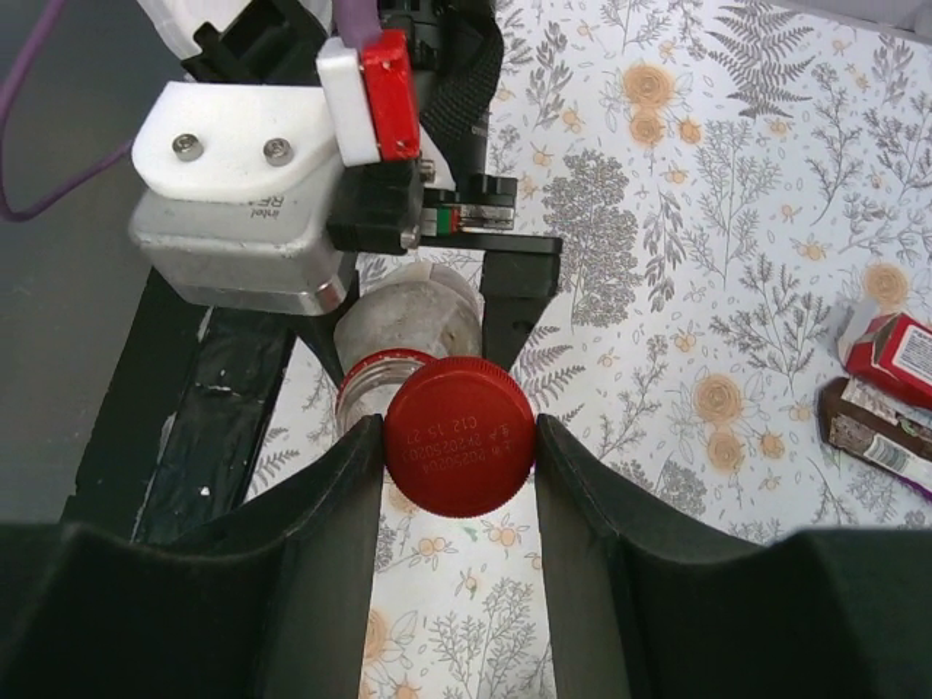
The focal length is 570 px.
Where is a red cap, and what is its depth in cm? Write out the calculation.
Position in the image: (460, 418)
Endpoints: (459, 357), (459, 516)
Size in pixels = 516 − 357 = 159 px
Real size ≈ 4.1 cm
Depth = focal length × real size / size in pixels = 570 × 4.1 / 159 = 14.7 cm
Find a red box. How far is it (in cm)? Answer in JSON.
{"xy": [891, 356], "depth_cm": 42.7}
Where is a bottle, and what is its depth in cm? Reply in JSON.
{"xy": [418, 319], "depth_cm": 21.5}
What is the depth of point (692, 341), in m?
0.462
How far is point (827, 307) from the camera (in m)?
0.474
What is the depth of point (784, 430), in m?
0.453
